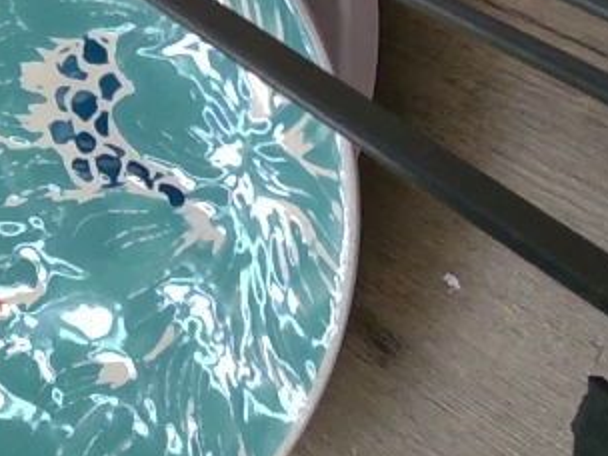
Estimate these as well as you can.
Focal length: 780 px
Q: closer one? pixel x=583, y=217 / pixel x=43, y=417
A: pixel x=583, y=217
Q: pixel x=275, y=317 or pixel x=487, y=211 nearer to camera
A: pixel x=487, y=211
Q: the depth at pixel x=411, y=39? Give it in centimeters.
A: 19.2 cm
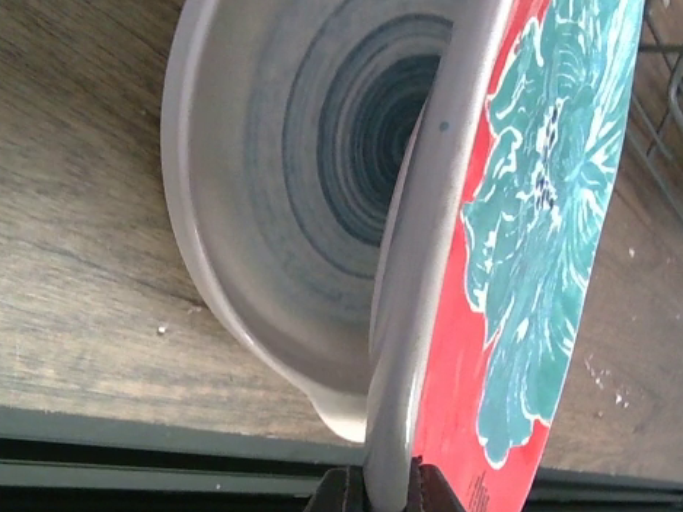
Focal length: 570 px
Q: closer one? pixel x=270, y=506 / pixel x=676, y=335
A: pixel x=270, y=506
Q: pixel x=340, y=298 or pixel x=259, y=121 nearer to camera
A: pixel x=259, y=121
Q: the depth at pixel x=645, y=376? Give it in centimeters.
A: 43.8 cm
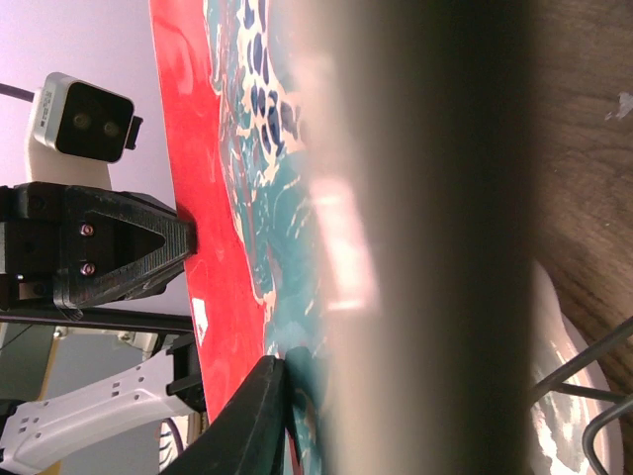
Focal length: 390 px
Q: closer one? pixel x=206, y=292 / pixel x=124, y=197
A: pixel x=206, y=292
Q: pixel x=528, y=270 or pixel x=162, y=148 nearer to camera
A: pixel x=528, y=270
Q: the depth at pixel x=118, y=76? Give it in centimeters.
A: 51.1 cm
